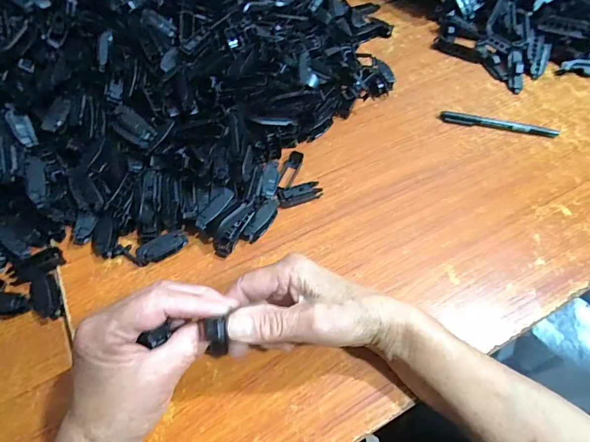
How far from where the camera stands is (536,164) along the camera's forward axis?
1.433 feet

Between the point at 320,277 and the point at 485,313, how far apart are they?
0.565 ft

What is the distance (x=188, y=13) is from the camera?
1.586 ft

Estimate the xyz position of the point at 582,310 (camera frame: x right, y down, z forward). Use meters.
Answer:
(0.344, 0.107, 0.451)

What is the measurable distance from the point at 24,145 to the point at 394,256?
385 mm

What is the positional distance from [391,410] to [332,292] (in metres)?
0.114

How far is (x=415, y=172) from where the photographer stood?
1.414ft

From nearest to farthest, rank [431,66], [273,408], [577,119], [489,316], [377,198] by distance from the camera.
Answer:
[273,408] → [489,316] → [377,198] → [577,119] → [431,66]

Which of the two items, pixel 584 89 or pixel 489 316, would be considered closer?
pixel 489 316

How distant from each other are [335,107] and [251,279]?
274mm

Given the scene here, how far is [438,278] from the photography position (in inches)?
14.20

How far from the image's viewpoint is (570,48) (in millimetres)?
518

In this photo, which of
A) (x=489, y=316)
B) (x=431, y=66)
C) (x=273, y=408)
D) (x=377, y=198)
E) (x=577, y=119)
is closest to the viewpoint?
(x=273, y=408)

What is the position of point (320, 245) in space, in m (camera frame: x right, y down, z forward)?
(0.026, 0.025, 0.380)

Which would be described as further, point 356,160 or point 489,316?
point 356,160

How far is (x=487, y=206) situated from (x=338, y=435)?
0.910ft

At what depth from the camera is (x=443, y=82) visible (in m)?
0.522

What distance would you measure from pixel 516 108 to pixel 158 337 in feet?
1.645

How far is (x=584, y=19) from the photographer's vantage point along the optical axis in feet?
1.677

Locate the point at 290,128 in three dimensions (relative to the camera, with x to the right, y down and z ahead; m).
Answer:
(-0.005, -0.106, 0.432)

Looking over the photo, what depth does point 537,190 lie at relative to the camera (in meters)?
0.416

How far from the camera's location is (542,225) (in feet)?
1.285

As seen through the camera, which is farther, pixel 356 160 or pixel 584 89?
pixel 584 89
